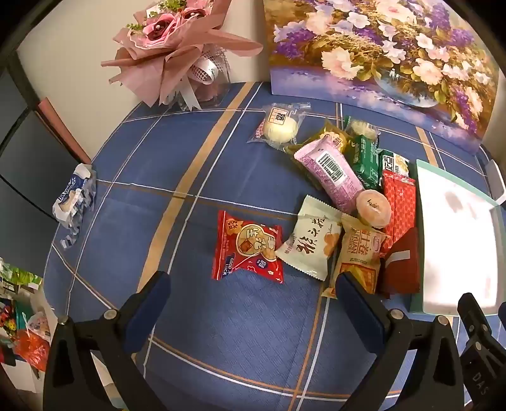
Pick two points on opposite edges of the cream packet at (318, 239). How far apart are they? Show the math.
Real size ≈ 5.2 cm
Edges: (294, 227), (335, 248)
Size in pixels = √((335 - 294)² + (248 - 227)²) = 46 px
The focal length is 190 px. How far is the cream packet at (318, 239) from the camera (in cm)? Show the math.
Distance from the camera = focal length × real size / size in pixels = 190 × 5.2 / 46 = 21.5 cm
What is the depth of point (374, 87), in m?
0.28
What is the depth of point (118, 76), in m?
0.22
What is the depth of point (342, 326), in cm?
17.4
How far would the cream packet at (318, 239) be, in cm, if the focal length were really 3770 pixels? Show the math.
Distance from the camera = focal length × real size / size in pixels = 3770 × 5.2 / 46 = 426.2 cm
